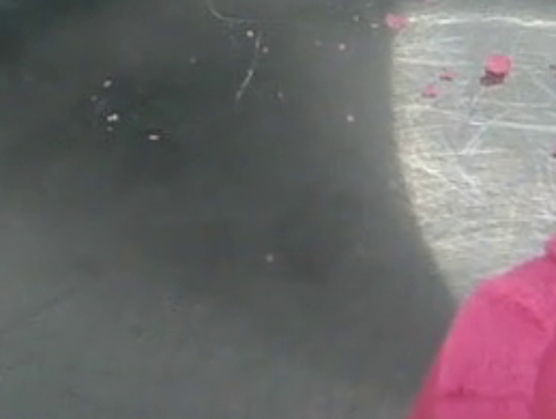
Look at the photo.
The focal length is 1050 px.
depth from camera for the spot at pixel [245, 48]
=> 220 millimetres
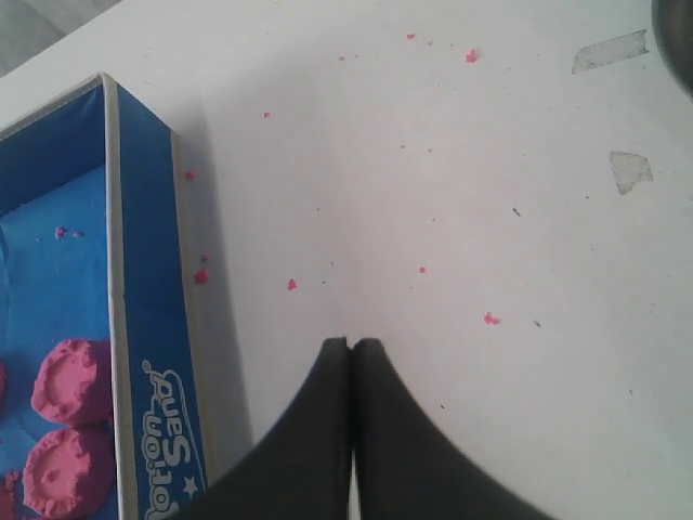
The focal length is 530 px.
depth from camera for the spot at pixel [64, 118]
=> 449 millimetres
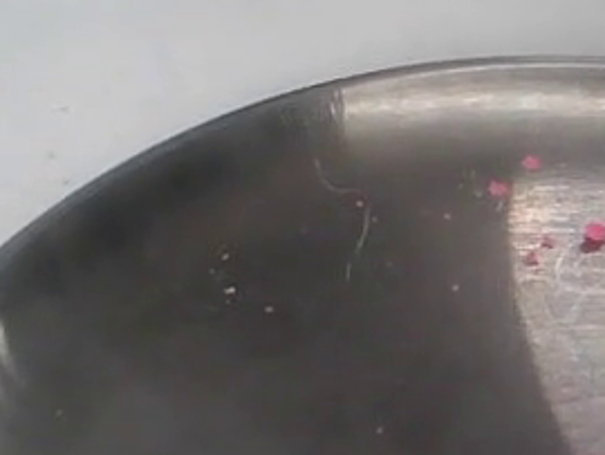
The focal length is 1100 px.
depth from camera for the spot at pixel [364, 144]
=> 244 millimetres
